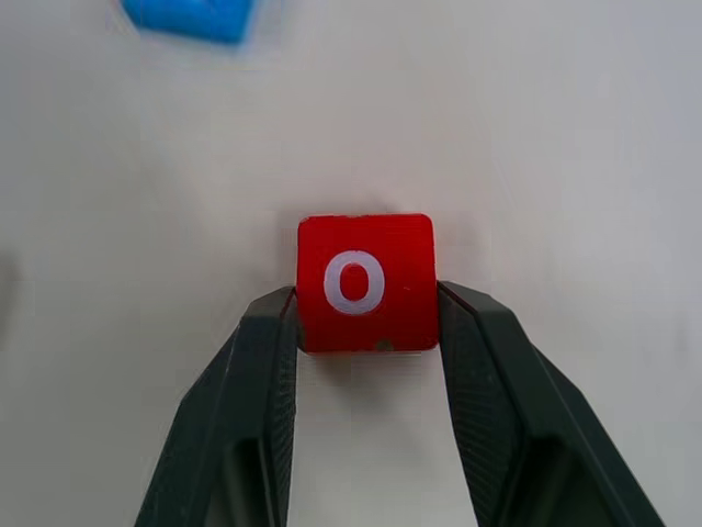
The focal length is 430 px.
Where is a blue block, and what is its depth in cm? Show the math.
Position in the image: (217, 21)
Opposite edges: (133, 21), (247, 21)
Size in the image = 247 - 133 = 114 px
True size: about 3.5 cm
Distance = focal length * true size / size in the image = 430 * 3.5 / 114 = 13.2 cm
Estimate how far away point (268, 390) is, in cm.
6.4
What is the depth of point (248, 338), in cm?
7.2
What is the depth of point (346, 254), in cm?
9.9
